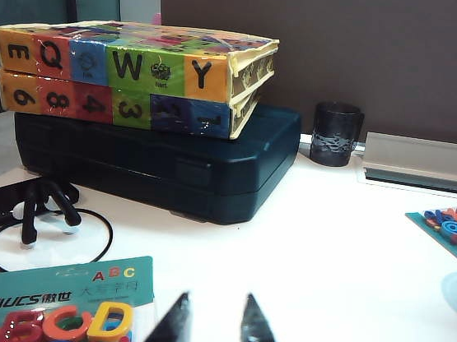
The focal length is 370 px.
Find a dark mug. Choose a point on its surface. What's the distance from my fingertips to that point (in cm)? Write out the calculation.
Where the fingertips would meet: at (217, 308), depth ≈ 9.5 cm
Dark mug: at (339, 120), depth ≈ 63.4 cm
Forward = object depth − fingertip depth = 63.4 − 9.5 = 53.9 cm
Right of the fingertips ≈ 15.4 cm
Down from the fingertips ≈ -10.3 cm
Straight-line distance = √(forward² + right² + down²) = √(53.9² + 15.4² + (-10.3)²) = 57.0 cm
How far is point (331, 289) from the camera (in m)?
0.368
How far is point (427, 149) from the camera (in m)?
0.670
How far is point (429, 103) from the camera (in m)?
0.670
